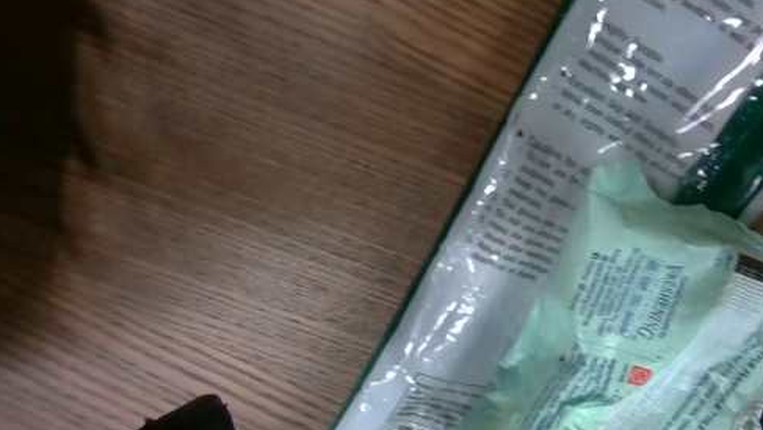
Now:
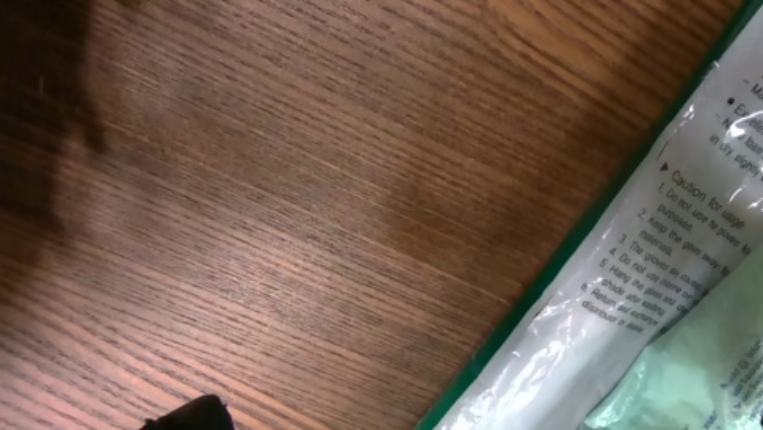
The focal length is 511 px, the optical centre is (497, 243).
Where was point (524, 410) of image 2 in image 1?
[441, 353]
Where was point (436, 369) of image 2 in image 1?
[376, 328]
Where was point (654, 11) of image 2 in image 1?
[507, 9]
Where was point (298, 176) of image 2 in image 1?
[245, 172]
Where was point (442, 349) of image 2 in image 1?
[378, 310]
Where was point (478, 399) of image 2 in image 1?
[400, 346]
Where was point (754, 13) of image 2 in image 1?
[573, 1]
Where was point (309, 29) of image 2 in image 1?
[239, 52]
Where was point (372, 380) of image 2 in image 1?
[326, 342]
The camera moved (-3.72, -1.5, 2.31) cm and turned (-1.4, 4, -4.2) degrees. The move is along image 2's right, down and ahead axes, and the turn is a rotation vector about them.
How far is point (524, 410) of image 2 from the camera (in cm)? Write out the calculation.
Match in image 1: (441, 353)
Lens distortion: small
Corrected for the turn = (441, 353) rotated by (1.4, -4, 4.2) degrees = (397, 335)
Parallax in x = 397 - 524 = -127 px
Pixels from centre = 397 - 497 = -100 px
Depth = (focal length * move right - pixels from centre * move ahead) / parallax = (511 * (-3.72) - (-100) * 2.31) / (-127) = (-1900.92 - (-231)) / (-127) = -1669.92 / (-127) = 13.1 cm
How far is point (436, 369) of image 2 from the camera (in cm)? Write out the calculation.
Match in image 1: (376, 328)
Lens distortion: small
Corrected for the turn = (376, 328) rotated by (1.4, -4, 4.2) degrees = (333, 306)
Parallax in x = 333 - 436 = -103 px
Pixels from centre = 333 - 497 = -164 px
Depth = (focal length * move right - pixels from centre * move ahead) / parallax = (511 * (-3.72) - (-164) * 2.31) / (-103) = (-1900.92 - (-378.84)) / (-103) = -1522.08 / (-103) = 14.8 cm
